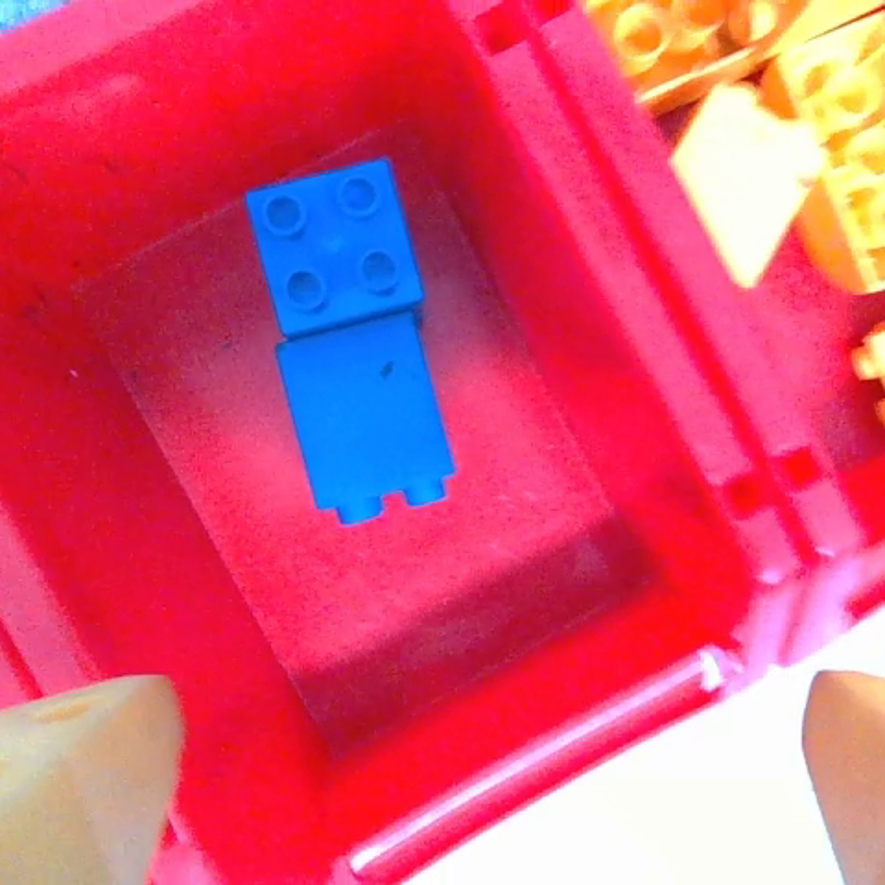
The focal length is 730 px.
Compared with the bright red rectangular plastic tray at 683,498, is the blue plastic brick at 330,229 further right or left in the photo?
left
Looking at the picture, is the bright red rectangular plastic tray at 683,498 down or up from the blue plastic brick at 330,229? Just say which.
down
